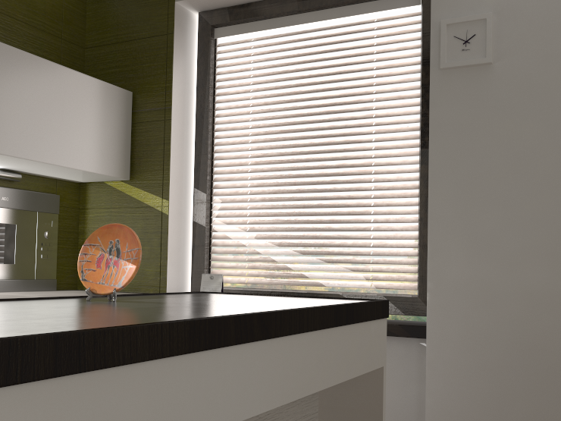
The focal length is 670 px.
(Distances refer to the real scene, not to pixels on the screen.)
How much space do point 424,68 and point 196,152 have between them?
45.2 inches

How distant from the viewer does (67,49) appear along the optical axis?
3365mm

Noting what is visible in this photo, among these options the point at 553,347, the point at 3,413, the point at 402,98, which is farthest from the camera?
the point at 402,98

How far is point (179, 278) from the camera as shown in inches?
127

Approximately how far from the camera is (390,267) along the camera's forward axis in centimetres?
288

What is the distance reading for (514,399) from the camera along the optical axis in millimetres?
2315

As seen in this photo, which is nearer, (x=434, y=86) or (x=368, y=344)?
(x=368, y=344)

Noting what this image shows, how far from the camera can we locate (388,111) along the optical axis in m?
13.6

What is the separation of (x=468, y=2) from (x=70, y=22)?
1958 millimetres

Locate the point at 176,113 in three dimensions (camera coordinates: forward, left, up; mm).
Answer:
(3232, 501, 464)

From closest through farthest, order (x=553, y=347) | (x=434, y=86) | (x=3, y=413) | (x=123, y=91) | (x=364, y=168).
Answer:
(x=3, y=413), (x=553, y=347), (x=434, y=86), (x=123, y=91), (x=364, y=168)

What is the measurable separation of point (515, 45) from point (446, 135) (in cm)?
38

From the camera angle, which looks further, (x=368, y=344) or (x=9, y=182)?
(x=9, y=182)

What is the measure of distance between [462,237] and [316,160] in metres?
0.85

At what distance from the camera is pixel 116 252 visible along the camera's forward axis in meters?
1.64

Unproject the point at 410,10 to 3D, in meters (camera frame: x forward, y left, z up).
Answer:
(14.01, -2.64, 4.07)

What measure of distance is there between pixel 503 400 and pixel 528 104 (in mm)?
1029

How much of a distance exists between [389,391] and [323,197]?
2.95ft

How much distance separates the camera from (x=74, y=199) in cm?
338

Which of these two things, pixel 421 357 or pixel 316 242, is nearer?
pixel 421 357

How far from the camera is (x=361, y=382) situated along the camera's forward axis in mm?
2001

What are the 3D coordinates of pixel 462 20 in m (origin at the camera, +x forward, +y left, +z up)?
(2.49, -0.66, 0.69)

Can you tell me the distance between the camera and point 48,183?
3222mm
